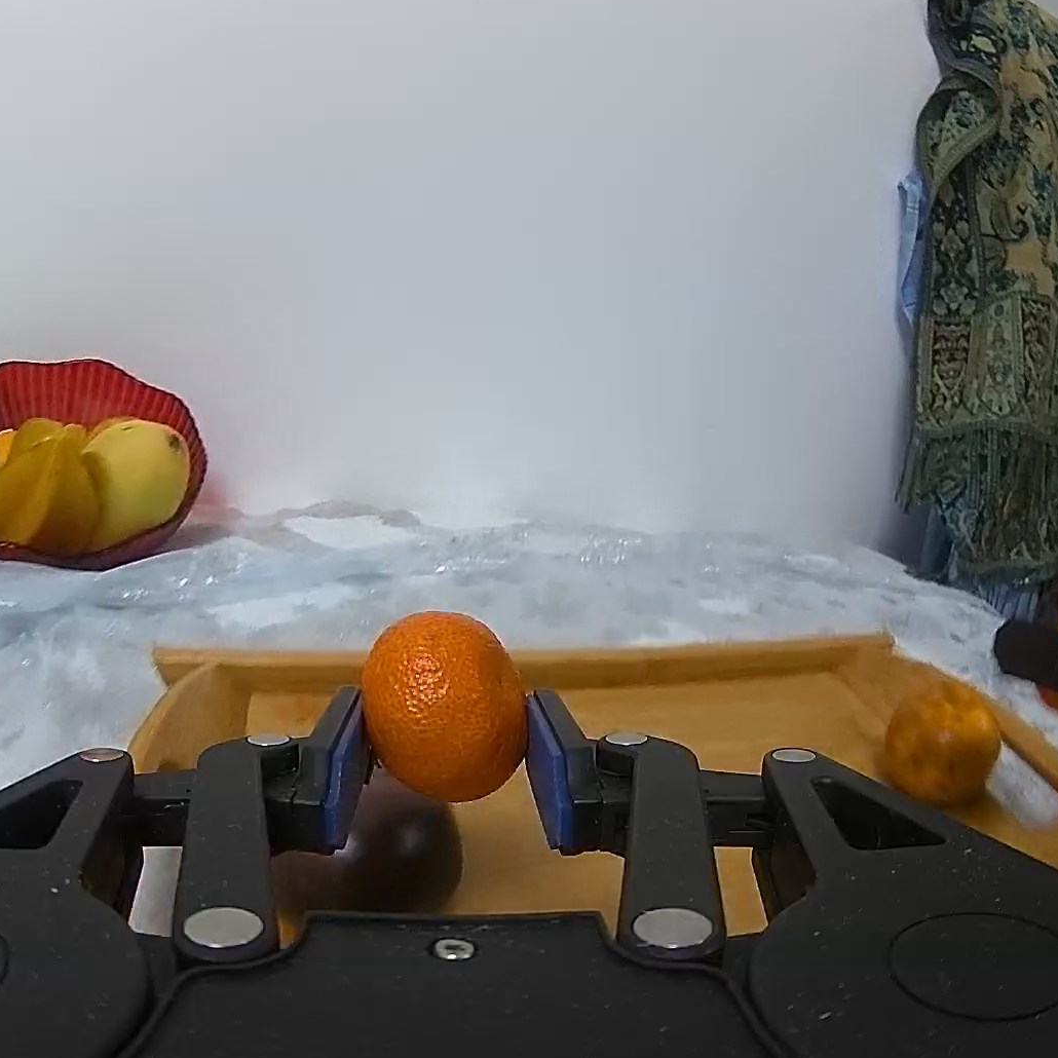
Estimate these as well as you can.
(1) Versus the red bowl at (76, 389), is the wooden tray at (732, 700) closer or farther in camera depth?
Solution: closer
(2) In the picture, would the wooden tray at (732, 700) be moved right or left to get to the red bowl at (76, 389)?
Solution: left
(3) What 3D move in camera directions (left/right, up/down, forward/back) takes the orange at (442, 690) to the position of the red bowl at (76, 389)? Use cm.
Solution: 29.8 to the left, then 13.4 up, then 42.4 forward
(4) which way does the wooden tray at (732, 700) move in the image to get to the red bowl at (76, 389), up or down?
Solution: up
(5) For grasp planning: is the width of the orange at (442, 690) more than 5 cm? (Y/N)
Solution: N
